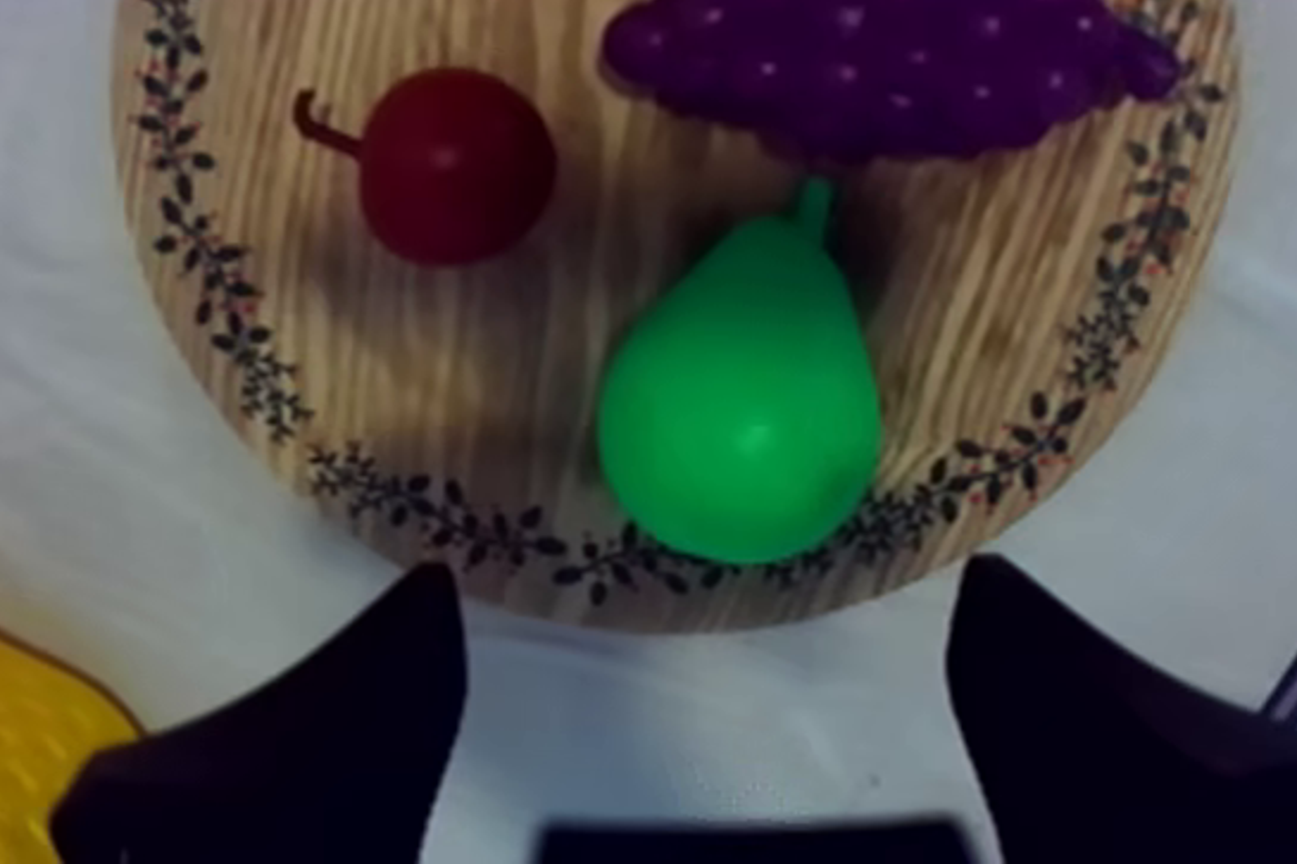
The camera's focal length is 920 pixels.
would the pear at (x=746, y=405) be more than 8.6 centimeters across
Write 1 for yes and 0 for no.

0

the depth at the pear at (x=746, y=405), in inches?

Maybe 8.1 inches.

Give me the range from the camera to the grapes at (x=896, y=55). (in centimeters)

That's 19.1 centimeters.

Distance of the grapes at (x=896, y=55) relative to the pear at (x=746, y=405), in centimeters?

I get 8.7 centimeters.

